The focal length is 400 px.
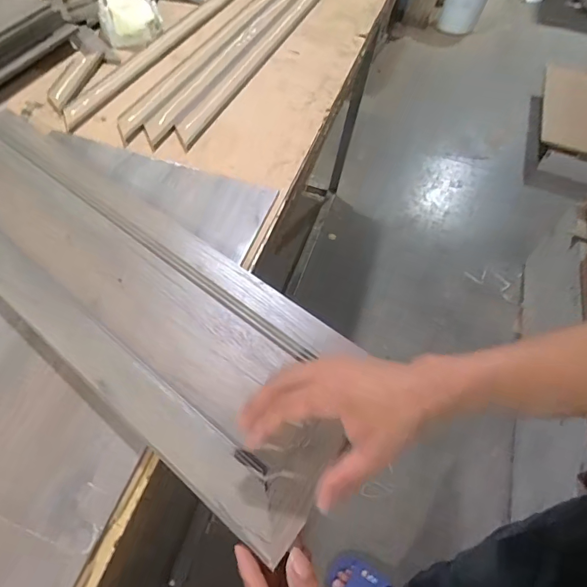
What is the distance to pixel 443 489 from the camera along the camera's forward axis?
1175mm

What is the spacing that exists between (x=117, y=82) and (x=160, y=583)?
1.07 meters

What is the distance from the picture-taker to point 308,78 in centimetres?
76.1

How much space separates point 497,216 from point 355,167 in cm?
86.3

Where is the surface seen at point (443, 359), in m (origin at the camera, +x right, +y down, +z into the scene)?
(0.117, 0.053, 0.335)

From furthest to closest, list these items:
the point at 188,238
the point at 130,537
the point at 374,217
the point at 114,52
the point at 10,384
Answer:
the point at 374,217 > the point at 130,537 > the point at 114,52 > the point at 188,238 > the point at 10,384

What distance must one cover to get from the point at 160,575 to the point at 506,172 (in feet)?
7.25

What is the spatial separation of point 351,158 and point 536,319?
4.466ft

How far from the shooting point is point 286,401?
0.30m

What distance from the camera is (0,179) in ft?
1.65

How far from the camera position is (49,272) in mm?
424

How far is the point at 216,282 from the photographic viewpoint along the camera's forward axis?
1.427 feet

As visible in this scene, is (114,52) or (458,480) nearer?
(114,52)

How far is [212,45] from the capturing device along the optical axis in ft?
2.63

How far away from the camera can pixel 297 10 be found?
3.022 ft

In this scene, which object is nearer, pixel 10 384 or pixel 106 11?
pixel 10 384

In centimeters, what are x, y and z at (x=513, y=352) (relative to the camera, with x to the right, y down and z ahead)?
(17.2, 4.7, 34.1)

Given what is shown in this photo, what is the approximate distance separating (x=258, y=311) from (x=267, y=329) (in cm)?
2.3

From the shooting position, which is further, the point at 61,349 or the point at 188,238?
the point at 188,238

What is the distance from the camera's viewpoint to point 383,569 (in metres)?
1.07

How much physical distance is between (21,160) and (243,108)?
14.02 inches

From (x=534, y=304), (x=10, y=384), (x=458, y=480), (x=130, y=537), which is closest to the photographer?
(x=10, y=384)

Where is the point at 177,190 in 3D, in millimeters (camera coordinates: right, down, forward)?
(-160, -140, 536)
